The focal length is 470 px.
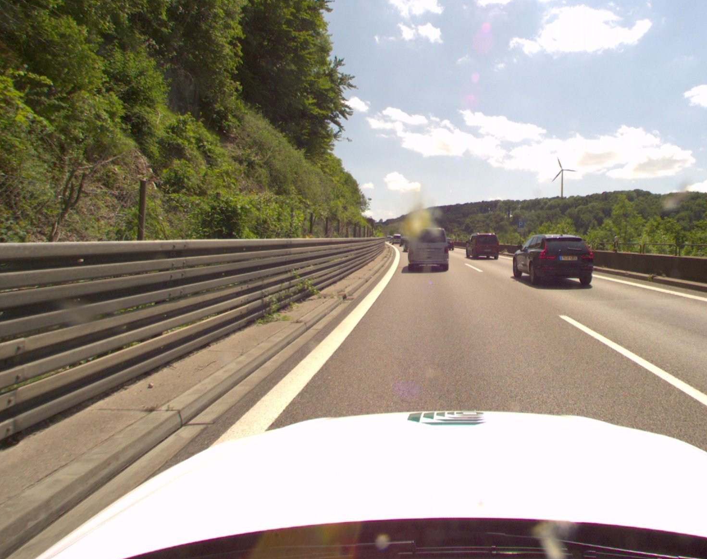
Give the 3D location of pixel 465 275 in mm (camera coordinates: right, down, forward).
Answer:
(4474, -131, 17851)

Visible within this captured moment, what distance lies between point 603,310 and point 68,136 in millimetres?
12634

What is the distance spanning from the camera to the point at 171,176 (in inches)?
575

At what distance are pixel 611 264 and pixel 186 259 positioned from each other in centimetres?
1837

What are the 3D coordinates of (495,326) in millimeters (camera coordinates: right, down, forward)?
(2433, 797, 7717)

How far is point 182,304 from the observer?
19.1ft

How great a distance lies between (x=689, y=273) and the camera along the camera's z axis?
1280cm

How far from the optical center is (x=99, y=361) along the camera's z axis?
14.7 feet

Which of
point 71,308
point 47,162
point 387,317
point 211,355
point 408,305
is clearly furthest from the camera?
point 47,162

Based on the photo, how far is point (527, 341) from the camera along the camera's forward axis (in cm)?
651

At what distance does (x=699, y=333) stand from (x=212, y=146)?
58.7 ft

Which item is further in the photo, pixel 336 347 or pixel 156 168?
pixel 156 168

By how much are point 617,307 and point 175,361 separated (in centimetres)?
821

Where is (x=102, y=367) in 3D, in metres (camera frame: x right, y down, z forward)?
(-2.11, 0.73, 4.62)

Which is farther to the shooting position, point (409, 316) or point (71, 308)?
point (409, 316)

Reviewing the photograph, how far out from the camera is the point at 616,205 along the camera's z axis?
91.3 feet

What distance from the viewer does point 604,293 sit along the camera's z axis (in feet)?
37.5

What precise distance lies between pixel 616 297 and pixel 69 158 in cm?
1311

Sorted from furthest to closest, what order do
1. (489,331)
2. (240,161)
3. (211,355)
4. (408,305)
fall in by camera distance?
1. (240,161)
2. (408,305)
3. (489,331)
4. (211,355)

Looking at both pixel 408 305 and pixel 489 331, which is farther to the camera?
pixel 408 305

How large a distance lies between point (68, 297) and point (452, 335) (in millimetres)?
4869

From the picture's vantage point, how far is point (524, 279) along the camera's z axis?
16017 mm

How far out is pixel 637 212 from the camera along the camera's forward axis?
2670 cm
